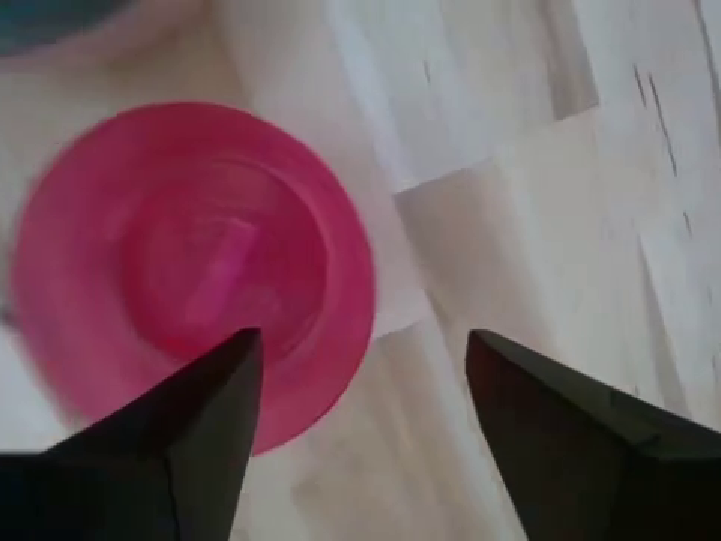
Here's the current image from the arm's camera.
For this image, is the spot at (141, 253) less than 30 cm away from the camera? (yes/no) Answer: yes
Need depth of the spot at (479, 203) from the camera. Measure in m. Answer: about 0.198 m
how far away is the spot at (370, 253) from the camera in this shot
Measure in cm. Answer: about 19.8 cm
